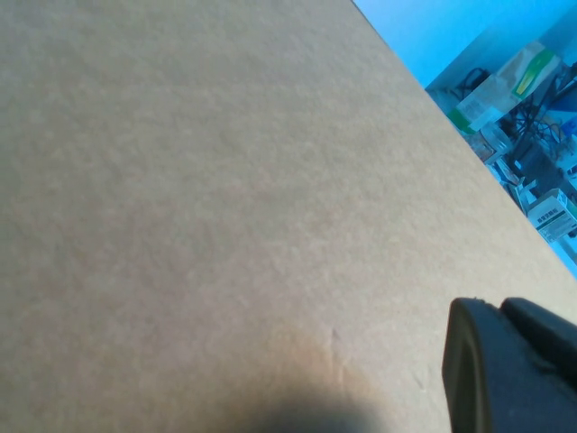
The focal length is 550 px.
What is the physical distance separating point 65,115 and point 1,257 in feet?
0.179

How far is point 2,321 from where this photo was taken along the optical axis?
127mm

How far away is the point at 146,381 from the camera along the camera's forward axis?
13.7cm

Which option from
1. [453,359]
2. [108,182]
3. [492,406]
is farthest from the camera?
[108,182]

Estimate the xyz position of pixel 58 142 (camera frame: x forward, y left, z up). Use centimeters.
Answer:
(16.4, 6.9, 2.4)

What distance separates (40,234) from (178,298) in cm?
4.0

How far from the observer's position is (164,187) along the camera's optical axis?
177 millimetres

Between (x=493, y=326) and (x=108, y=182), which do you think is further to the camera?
(x=108, y=182)

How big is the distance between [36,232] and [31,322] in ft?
0.084

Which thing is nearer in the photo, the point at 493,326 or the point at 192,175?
the point at 493,326

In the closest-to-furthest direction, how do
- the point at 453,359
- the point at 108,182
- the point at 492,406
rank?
the point at 492,406 < the point at 453,359 < the point at 108,182

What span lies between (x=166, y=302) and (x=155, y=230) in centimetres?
2.4

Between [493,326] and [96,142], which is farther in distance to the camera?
[96,142]

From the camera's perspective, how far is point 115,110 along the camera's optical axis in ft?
0.605

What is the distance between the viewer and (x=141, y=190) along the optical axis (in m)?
0.170

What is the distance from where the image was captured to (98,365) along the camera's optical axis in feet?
0.437

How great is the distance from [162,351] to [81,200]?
1.93 inches

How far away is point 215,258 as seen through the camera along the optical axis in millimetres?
171

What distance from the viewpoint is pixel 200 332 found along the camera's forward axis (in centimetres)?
15.3

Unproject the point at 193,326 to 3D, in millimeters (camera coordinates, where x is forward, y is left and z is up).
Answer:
(153, 27, -29)

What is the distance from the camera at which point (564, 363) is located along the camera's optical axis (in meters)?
0.090

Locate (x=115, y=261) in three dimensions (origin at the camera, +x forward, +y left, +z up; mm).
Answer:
(151, 48, -11)

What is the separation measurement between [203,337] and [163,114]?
0.281 ft
